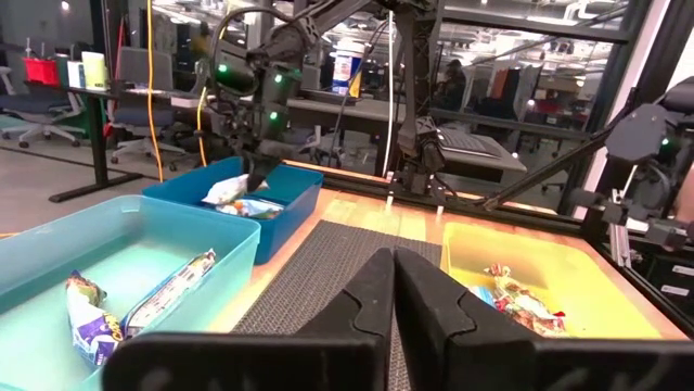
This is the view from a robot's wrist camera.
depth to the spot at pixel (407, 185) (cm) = 76.8
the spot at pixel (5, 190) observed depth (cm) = 250.8
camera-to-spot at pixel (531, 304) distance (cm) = 36.2
